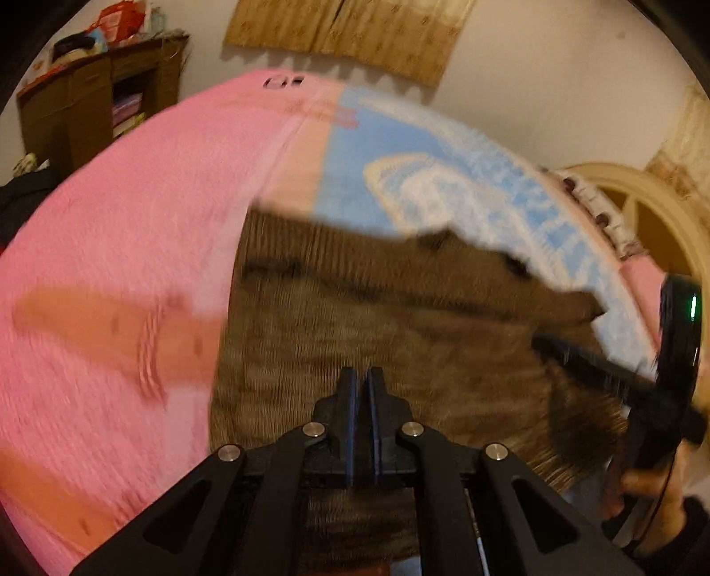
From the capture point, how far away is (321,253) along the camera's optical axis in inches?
6.41

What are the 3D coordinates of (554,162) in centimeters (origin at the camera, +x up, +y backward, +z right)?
(99.6, -133.1, 136.8)

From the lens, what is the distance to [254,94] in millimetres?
403

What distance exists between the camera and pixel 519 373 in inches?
6.59

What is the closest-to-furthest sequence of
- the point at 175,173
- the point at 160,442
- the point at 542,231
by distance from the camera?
the point at 160,442, the point at 175,173, the point at 542,231

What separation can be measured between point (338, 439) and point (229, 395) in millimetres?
61

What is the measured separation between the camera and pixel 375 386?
0.103 metres

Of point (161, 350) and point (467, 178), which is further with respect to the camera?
point (467, 178)

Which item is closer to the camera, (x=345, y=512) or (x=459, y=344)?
(x=345, y=512)

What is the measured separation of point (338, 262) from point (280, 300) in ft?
0.140

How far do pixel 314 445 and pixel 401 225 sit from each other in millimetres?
209

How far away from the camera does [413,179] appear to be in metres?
0.319

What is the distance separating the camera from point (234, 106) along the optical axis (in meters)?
0.331

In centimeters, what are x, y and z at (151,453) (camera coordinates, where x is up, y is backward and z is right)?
(-6.6, -8.1, -9.1)

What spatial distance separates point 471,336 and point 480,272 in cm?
7.4

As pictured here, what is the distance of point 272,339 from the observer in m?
0.131

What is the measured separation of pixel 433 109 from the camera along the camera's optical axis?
4.890 feet
